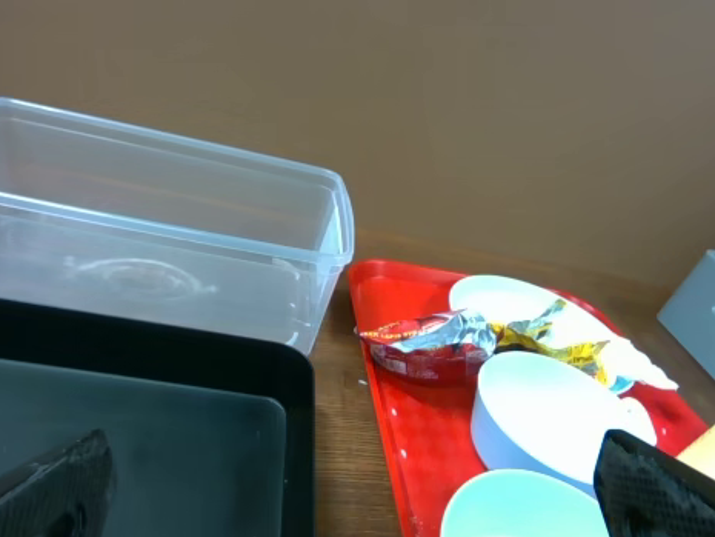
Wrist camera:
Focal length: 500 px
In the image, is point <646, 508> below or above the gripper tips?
Below
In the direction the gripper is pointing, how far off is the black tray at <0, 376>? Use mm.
166 millimeters
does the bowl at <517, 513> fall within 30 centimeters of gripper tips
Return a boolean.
True
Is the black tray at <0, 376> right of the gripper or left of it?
Left
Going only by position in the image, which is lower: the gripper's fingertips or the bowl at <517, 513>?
The bowl at <517, 513>
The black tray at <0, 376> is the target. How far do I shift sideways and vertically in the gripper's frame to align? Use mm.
Left: 212 millimeters, down: 109 millimeters
